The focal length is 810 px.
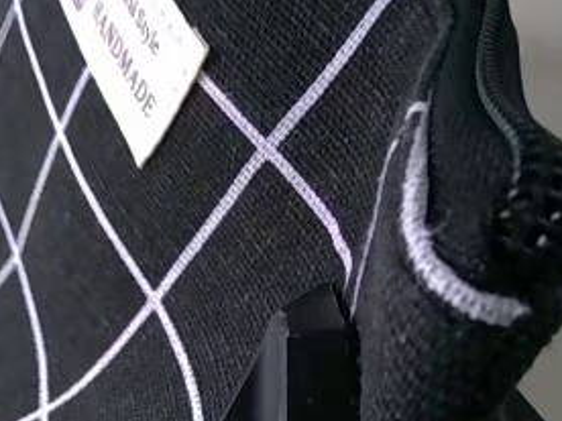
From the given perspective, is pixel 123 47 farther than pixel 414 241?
Yes

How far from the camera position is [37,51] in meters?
0.187

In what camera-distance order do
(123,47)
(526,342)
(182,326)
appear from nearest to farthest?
(526,342) → (182,326) → (123,47)

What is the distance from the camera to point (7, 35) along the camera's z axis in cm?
20.6

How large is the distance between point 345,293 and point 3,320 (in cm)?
9.1

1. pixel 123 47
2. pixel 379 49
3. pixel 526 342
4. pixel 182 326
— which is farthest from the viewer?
pixel 123 47

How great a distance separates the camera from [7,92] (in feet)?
0.660

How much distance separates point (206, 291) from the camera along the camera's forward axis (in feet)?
0.412

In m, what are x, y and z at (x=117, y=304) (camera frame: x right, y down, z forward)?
(-0.029, 0.017, 0.142)

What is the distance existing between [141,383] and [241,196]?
0.035 meters

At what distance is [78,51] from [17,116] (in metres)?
0.033

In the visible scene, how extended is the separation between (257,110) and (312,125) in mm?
12

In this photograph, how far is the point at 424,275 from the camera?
0.061m

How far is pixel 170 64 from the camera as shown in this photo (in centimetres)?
14.0

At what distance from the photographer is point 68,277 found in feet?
0.511

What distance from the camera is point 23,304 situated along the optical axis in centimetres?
16.1

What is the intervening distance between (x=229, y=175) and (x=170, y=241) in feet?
0.059

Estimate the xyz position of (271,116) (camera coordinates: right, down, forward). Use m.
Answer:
(-0.001, -0.014, 0.120)

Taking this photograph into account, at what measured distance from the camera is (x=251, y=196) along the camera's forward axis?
122mm

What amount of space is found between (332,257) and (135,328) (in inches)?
1.82

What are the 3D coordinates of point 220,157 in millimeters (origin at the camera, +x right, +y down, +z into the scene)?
(-10, -8, 128)

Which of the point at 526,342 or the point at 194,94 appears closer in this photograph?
the point at 526,342
